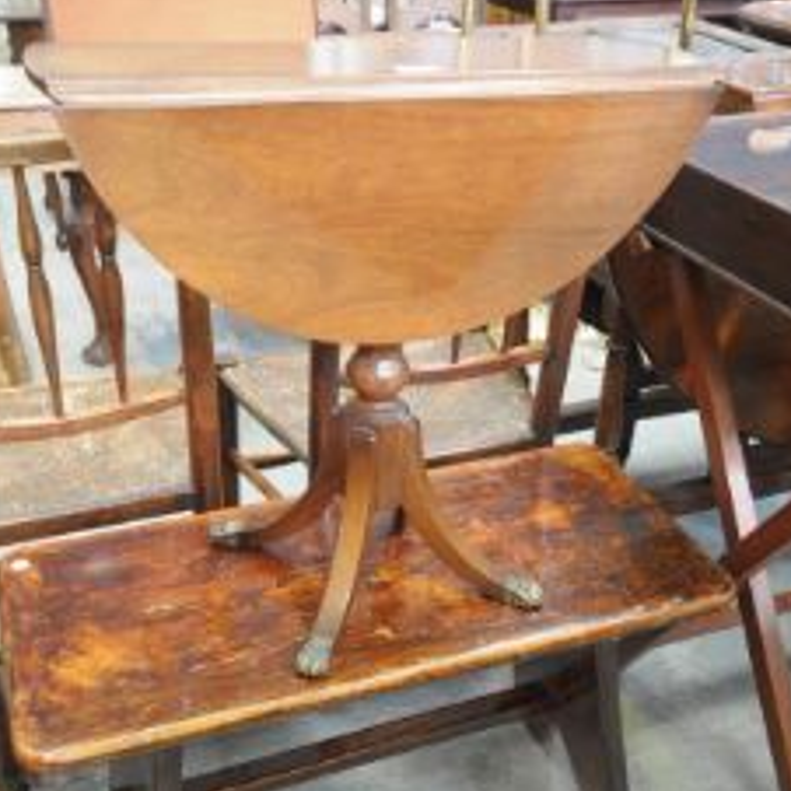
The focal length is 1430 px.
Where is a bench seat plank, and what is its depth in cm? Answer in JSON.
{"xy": [257, 607], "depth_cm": 162.7}
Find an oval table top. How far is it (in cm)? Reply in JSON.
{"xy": [376, 166], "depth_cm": 128.3}
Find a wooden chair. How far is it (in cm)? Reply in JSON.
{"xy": [64, 414], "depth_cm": 189.7}
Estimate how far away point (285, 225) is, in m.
1.304
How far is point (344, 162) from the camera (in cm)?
127.5
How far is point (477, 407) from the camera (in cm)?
217.4
